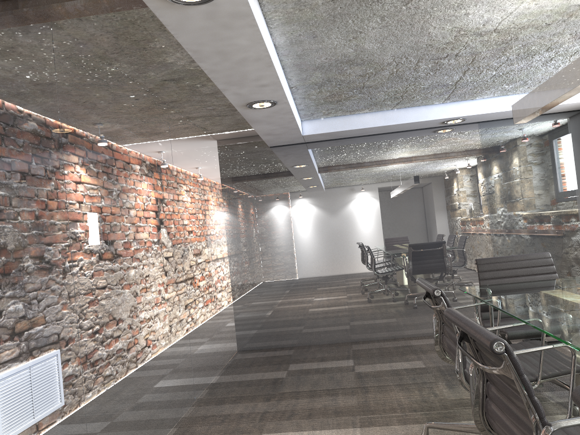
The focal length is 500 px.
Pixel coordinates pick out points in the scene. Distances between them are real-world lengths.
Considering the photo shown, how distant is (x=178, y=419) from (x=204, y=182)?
2035 mm

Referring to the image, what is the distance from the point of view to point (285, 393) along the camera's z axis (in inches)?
140

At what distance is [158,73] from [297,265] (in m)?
2.58

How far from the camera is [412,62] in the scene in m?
3.27

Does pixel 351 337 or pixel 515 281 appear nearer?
pixel 515 281

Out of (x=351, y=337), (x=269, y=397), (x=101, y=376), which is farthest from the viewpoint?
(x=351, y=337)

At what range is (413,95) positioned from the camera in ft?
13.5

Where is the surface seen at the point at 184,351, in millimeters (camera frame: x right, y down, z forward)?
(-728, 924, 3464)

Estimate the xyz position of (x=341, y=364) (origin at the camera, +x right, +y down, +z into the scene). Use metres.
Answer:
(0.43, 1.22, 4.17)

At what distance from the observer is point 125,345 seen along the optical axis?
2573 millimetres

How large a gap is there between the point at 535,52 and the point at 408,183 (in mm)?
1843

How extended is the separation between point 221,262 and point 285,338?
3.35ft

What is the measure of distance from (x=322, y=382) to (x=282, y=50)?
92.9 inches

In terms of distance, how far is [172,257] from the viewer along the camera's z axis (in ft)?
11.2

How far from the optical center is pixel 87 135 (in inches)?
94.7

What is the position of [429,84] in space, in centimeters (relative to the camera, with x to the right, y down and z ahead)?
(107, -102, 385)

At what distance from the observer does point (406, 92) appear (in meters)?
4.00

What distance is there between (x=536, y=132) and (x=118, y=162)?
392cm

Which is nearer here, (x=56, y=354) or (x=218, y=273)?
(x=56, y=354)

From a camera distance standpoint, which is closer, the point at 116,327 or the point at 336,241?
the point at 116,327

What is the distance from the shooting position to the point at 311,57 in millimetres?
2979

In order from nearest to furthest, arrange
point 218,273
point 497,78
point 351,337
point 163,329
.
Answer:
point 163,329
point 497,78
point 218,273
point 351,337

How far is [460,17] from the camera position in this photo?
8.57 ft
